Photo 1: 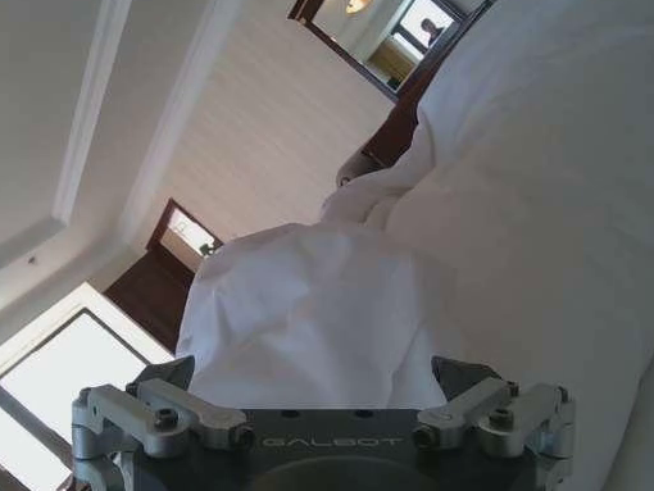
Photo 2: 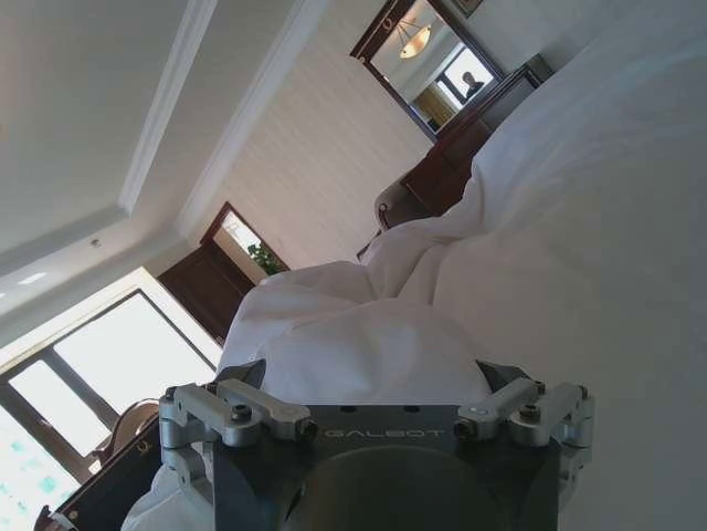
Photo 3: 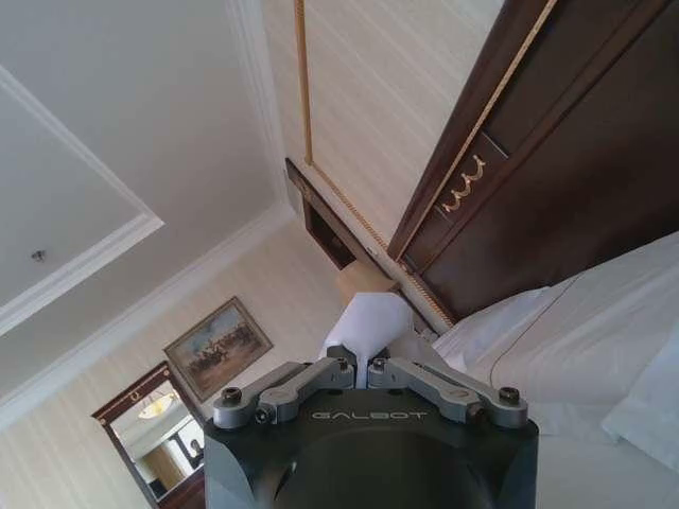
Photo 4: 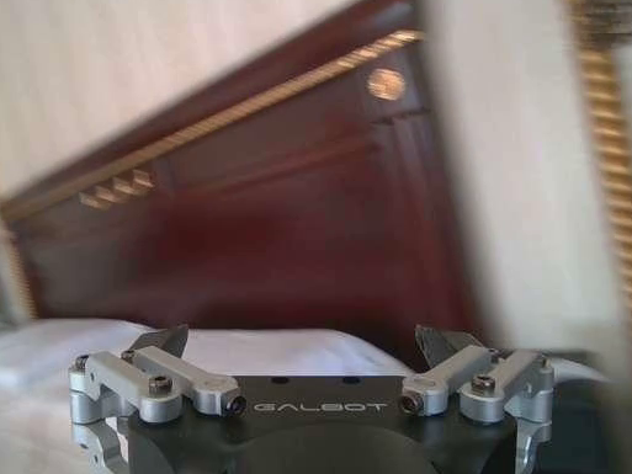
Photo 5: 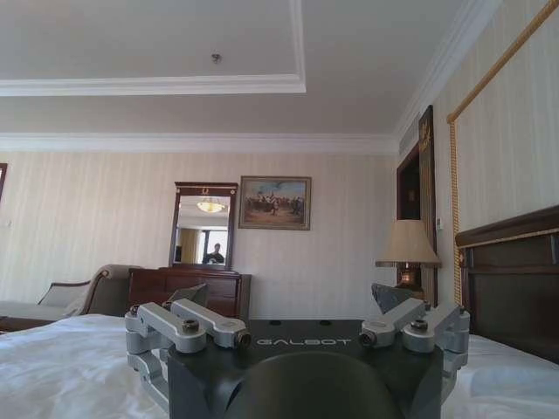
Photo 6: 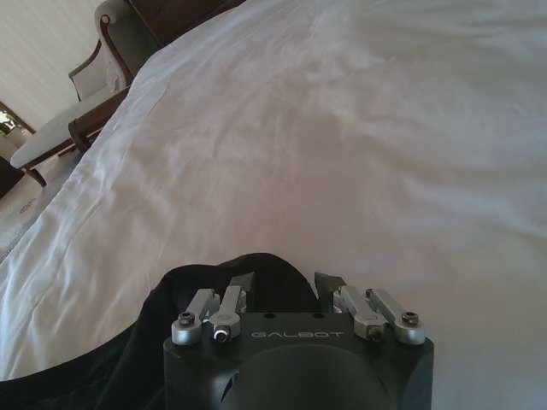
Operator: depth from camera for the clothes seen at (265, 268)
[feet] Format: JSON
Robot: {"answer_ft": 0.8}
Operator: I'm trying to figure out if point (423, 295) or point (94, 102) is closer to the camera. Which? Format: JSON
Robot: {"answer": "point (423, 295)"}
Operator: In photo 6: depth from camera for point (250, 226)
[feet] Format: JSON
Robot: {"answer_ft": 1.1}
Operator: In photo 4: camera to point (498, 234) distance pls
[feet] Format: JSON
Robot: {"answer_ft": 2.7}
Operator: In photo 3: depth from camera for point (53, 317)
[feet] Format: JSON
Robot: {"answer_ft": 10.1}
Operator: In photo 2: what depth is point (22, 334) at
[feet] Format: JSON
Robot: {"answer_ft": 13.4}
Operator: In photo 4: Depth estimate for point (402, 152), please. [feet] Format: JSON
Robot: {"answer_ft": 2.6}
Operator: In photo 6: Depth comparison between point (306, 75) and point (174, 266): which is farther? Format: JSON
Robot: {"answer": "point (306, 75)"}
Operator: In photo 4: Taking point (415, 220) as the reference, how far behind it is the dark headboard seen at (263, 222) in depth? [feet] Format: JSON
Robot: {"answer_ft": 0.7}
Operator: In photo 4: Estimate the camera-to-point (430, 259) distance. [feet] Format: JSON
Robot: {"answer_ft": 2.7}
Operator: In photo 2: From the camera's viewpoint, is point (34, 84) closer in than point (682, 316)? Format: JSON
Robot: {"answer": false}
